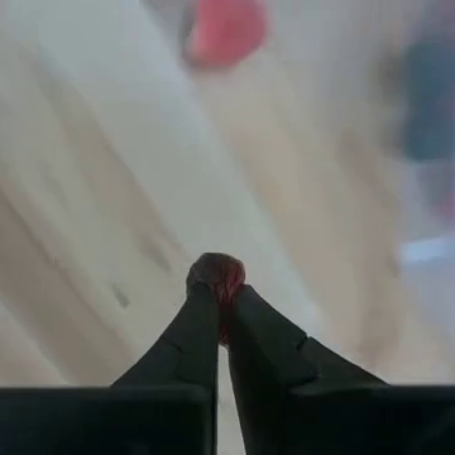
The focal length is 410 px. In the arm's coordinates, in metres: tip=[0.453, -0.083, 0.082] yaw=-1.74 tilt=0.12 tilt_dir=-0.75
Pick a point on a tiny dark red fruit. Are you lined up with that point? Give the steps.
Tiny dark red fruit: pixel (216, 273)
Spot straight below the gripper: (190, 218)
Gap right in the picture ≈ -0.001 m
Gap up in the picture ≈ 0.006 m (measured parallel to the ground, though from here the point appears below the landing spot)
Picture right, in the arm's axes = (cos(yaw), sin(yaw)) = (cos(-1.74), sin(-1.74)) = (-0.168, -0.986)
Picture up, in the arm's axes = (-sin(yaw), cos(yaw)) = (0.986, -0.168)
Move = gap right × picture right + gap up × picture up = -0.001 × (-0.168, -0.986) + 0.006 × (0.986, -0.168) = (0.006, 0.000) m
New position = tip + move = (0.453, -0.083) + (0.006, 0.000) = (0.459, -0.083) m
Length of the move = √(0.006² + 0.000²) = 0.006 m
Lined up (within 0.02 m)? 0.006 < 0.02, so yes
